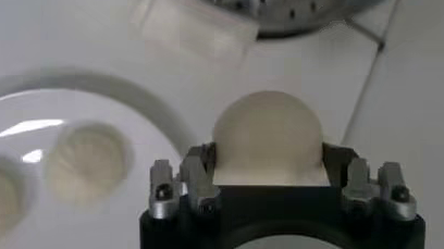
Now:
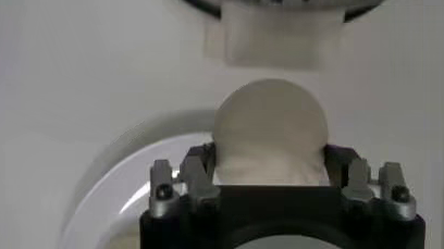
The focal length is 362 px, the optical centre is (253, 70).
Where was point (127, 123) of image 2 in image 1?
[33, 64]
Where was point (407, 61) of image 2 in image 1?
[315, 105]
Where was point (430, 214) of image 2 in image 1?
hidden
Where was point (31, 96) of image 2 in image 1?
out of view
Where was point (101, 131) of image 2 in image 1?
[3, 61]
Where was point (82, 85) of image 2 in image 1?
[1, 11]
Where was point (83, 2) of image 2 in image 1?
out of view
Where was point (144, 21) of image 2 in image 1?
out of view
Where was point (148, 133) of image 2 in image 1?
[50, 81]
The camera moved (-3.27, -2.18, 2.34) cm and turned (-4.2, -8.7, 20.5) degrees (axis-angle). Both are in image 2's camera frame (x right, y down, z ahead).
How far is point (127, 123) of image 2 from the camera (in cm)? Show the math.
In image 1: (33, 64)
Lens distortion: small
Corrected for the turn = (33, 64) rotated by (4.2, 8.7, -20.5) degrees = (108, 102)
Parallax in y = 102 - 123 = -21 px
Pixels from centre = 102 - 70 = 32 px
Depth = (focal length * move down - pixels from centre * move ahead) / parallax = (362 * (-2.18) - 32 * 2.34) / (-21) = (-789.16 - 74.88) / (-21) = -864.04 / (-21) = 41.1 cm
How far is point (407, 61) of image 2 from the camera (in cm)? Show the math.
In image 1: (315, 105)
Lens distortion: small
Corrected for the turn = (315, 105) rotated by (4.2, 8.7, -20.5) degrees = (376, 45)
Parallax in x = 376 - 407 = -31 px
Pixels from centre = 376 - 253 = 123 px
Depth = (focal length * move right - pixels from centre * move ahead) / parallax = (362 * (-3.27) - 123 * 2.34) / (-31) = (-1183.74 - 287.82) / (-31) = -1471.56 / (-31) = 47.5 cm
